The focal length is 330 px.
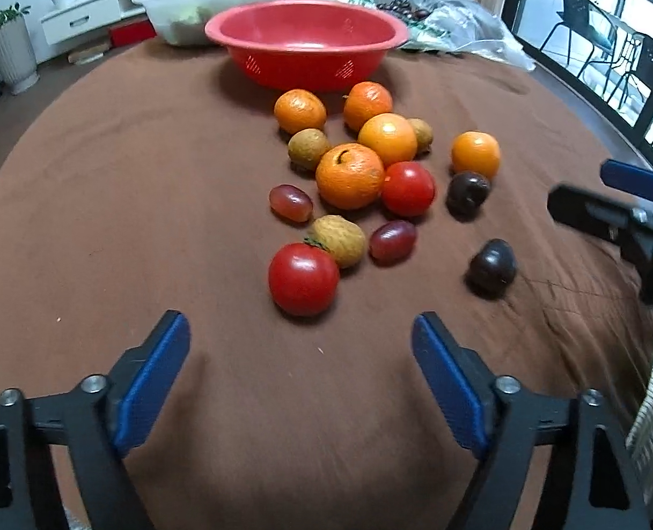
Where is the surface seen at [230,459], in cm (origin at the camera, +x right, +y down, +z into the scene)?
(-3.8, 8.3, 11.8)

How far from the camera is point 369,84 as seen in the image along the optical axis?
0.214m

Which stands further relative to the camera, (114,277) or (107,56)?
(107,56)

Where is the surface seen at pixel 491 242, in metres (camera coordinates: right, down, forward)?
(0.090, -0.010, 0.165)

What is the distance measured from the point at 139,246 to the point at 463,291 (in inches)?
7.23

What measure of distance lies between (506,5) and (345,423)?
2.990m

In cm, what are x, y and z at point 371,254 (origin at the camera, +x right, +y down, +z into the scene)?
(2.4, -0.6, 17.9)

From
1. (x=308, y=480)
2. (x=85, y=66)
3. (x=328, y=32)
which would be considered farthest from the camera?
(x=85, y=66)

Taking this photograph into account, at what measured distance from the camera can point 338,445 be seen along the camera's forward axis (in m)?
0.126

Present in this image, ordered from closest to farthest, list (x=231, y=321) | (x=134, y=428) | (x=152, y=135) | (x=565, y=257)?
(x=134, y=428) < (x=231, y=321) < (x=565, y=257) < (x=152, y=135)

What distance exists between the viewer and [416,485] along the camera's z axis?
0.116m

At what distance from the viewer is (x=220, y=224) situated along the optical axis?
0.600 feet

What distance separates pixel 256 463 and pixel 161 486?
0.044 metres

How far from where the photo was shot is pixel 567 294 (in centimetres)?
17.0

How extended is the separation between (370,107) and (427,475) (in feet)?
0.722

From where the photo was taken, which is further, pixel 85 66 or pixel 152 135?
pixel 85 66

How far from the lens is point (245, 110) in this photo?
24.9 cm

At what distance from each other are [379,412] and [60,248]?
20.8cm

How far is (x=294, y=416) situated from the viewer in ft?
0.432

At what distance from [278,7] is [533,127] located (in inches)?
12.43

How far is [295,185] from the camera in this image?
0.203 metres

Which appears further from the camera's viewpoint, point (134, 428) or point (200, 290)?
point (200, 290)

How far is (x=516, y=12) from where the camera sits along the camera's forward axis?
173.3cm
